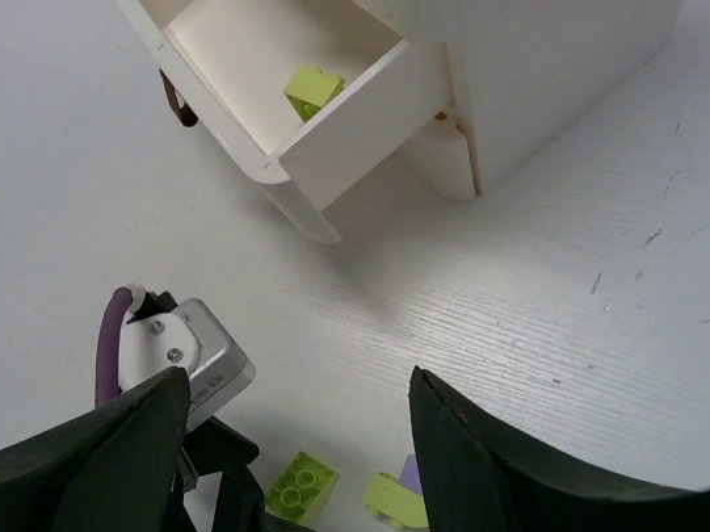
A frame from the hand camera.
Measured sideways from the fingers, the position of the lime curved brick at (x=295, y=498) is 1 centimetre left.
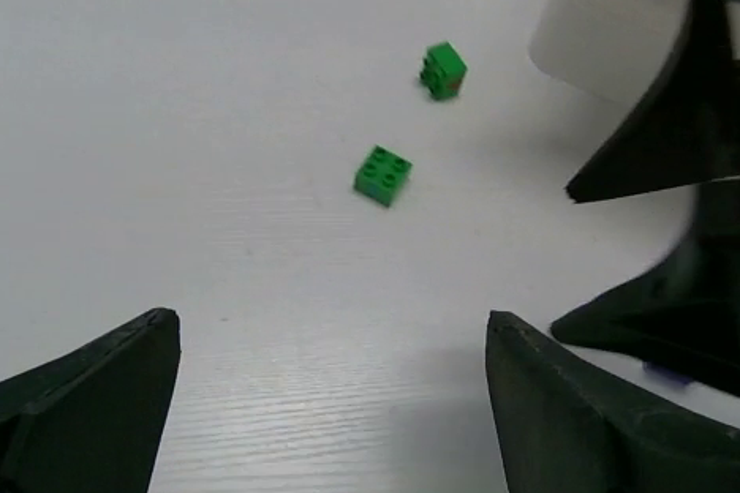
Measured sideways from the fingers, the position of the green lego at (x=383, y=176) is 3 centimetres right.
